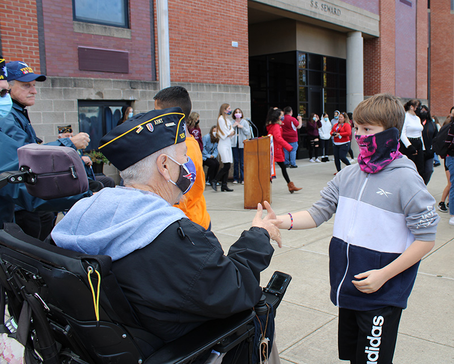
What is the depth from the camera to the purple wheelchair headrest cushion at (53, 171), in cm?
192.6
